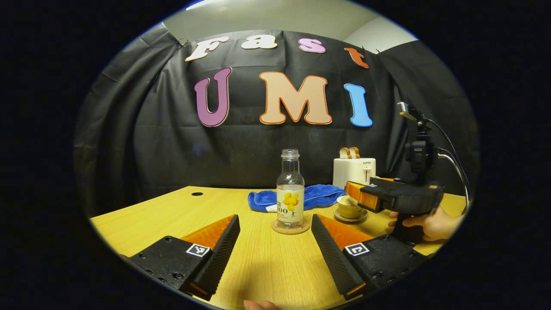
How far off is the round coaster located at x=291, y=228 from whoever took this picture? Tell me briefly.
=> I'd say 26.3 cm.
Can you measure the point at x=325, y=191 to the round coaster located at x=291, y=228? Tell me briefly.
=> The distance is about 25.5 cm.
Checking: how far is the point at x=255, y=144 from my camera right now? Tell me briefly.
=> Somewhere near 61.0 cm.
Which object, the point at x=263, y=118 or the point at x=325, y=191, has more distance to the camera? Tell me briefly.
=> That would be the point at x=263, y=118.
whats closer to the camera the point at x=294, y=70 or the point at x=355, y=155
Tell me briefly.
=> The point at x=355, y=155 sits closer.
